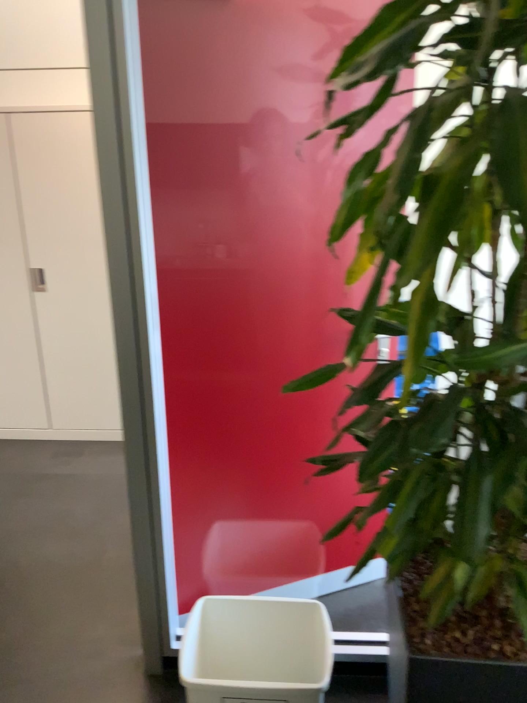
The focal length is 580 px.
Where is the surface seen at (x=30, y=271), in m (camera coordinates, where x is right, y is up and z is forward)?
(-1.30, 0.40, 3.27)

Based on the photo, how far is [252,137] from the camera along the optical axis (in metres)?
1.70

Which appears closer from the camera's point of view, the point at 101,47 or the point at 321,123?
the point at 101,47

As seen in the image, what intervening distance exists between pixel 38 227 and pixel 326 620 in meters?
2.45

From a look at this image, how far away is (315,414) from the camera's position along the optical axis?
205 centimetres

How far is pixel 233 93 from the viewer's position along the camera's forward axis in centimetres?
164

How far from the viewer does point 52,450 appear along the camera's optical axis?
11.3 ft

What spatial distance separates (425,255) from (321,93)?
1222 mm

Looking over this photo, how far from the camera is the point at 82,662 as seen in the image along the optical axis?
1.96 meters

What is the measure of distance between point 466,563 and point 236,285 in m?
1.11

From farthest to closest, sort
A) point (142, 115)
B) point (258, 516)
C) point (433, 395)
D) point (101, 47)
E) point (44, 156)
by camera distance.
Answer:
point (44, 156) > point (258, 516) > point (142, 115) > point (101, 47) > point (433, 395)

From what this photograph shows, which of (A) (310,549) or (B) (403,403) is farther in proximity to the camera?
(A) (310,549)

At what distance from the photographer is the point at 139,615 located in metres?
1.87

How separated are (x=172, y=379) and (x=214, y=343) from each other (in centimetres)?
17

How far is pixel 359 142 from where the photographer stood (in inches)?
72.0

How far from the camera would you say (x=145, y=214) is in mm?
1521

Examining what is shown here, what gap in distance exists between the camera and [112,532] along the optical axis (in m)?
2.63

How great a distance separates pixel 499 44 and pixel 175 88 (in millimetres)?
961

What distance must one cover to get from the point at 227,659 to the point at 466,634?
1031 millimetres

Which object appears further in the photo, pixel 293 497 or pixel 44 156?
pixel 44 156

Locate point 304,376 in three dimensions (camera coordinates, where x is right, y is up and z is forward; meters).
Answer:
(0.08, -0.06, 1.10)

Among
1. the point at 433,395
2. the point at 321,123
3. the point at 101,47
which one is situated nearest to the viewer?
the point at 433,395

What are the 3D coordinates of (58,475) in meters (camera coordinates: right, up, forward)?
(-1.11, -0.71, 3.15)
